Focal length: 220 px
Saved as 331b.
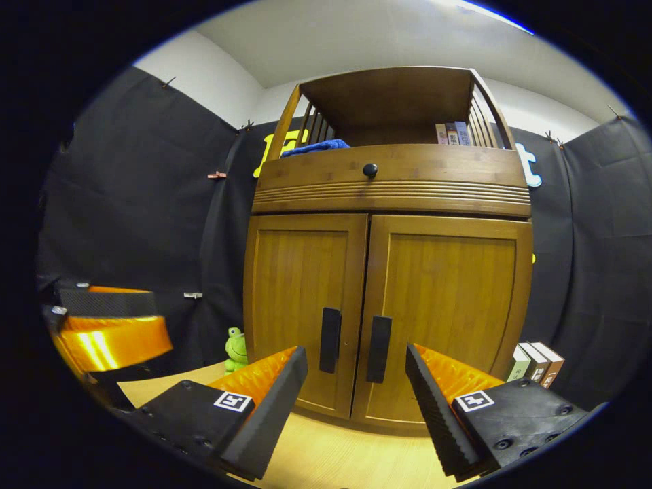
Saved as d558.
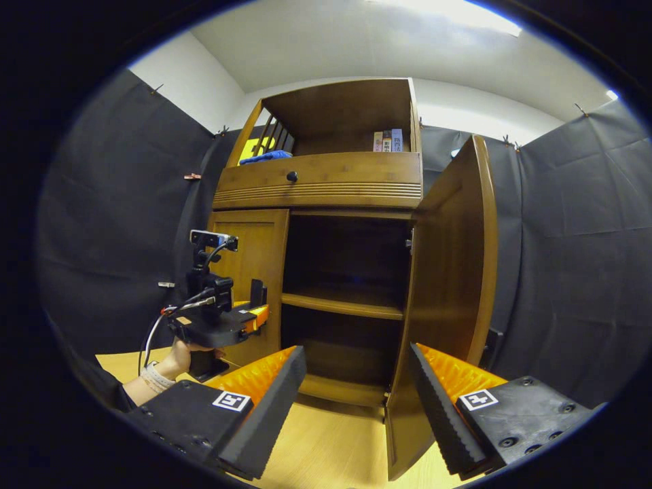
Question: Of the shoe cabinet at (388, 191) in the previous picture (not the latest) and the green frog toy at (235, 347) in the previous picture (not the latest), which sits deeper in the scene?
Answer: The green frog toy.

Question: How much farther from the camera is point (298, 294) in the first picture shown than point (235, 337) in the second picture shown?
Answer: 14.4 centimeters.

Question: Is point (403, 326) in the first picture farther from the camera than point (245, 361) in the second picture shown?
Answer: No.

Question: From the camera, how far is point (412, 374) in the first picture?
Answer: Around 10.9 centimeters.

